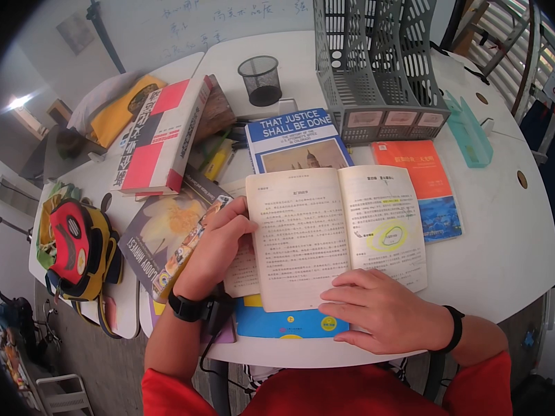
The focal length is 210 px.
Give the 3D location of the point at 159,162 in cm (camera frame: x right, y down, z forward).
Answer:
(-20.1, -7.8, 31.9)

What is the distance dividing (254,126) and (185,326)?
373 millimetres

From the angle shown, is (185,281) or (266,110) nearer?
(185,281)

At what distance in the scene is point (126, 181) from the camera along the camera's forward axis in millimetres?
329

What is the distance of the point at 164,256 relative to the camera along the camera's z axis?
302mm

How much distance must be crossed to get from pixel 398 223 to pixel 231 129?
0.389 m

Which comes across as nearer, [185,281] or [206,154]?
[185,281]

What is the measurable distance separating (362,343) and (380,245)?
0.463 feet

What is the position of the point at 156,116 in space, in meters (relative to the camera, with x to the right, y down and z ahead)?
(-0.259, -0.197, 0.372)

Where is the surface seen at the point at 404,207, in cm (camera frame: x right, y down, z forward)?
(19.9, -0.2, 29.3)

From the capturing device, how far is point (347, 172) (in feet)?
1.001

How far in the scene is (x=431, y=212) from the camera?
0.312 meters

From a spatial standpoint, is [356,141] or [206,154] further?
[206,154]

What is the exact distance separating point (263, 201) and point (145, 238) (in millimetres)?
223

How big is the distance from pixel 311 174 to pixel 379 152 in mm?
179

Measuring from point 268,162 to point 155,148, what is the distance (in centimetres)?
21.4

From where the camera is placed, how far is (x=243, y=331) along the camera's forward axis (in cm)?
29.5

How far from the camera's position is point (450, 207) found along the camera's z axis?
1.004 ft

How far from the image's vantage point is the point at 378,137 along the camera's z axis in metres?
0.373

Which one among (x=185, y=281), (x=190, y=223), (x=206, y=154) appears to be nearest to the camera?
(x=185, y=281)

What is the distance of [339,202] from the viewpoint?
0.297m

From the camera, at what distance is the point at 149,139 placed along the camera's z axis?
0.354 meters

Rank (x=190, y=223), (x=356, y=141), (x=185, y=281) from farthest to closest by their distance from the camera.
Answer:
1. (x=356, y=141)
2. (x=190, y=223)
3. (x=185, y=281)
